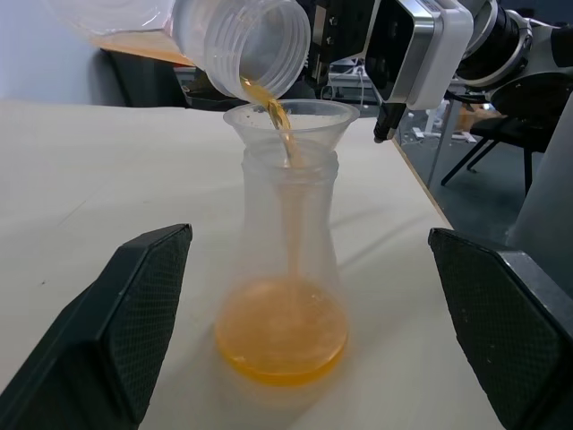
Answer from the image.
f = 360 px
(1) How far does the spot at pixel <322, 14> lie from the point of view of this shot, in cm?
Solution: 16.8 centimetres
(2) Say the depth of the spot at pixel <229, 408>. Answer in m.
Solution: 0.176 metres
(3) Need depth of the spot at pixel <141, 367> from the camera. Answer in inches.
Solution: 2.6 inches
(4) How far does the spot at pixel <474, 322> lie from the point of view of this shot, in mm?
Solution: 78 millimetres
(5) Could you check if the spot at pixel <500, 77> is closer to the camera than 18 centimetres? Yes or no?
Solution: no
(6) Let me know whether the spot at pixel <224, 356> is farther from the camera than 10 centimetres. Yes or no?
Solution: yes
